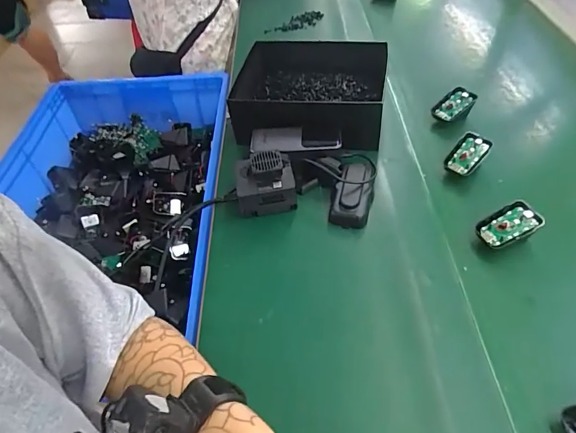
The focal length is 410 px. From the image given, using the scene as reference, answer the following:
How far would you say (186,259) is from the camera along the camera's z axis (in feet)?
2.223

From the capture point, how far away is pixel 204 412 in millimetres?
287

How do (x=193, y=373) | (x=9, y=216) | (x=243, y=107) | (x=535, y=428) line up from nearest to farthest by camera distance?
(x=9, y=216) < (x=193, y=373) < (x=535, y=428) < (x=243, y=107)

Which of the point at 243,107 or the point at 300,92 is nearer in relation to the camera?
the point at 243,107

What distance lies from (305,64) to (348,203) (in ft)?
1.070

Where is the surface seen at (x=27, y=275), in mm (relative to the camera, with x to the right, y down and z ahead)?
(-158, 36, 248)

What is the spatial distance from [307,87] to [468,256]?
36.8cm

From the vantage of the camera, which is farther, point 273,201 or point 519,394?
point 273,201

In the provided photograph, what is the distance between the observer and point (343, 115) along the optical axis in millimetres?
599

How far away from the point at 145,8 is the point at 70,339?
959 millimetres

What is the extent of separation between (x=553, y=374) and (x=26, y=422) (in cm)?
45.1

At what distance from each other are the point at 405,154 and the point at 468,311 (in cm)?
26.2

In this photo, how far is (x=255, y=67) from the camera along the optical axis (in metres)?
0.757

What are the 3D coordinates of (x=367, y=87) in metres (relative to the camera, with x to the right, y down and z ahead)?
(0.132, -0.214, 0.682)

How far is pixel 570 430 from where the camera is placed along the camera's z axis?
0.364m

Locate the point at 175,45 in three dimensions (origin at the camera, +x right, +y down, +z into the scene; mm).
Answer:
(-284, -428, 1034)

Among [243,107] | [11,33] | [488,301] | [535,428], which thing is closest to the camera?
[535,428]

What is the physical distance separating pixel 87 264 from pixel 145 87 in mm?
709

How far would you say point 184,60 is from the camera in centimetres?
104.7

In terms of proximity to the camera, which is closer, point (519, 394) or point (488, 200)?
point (519, 394)

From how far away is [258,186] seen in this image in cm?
53.8

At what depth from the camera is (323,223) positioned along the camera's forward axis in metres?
0.540

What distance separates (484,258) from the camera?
1.655 ft
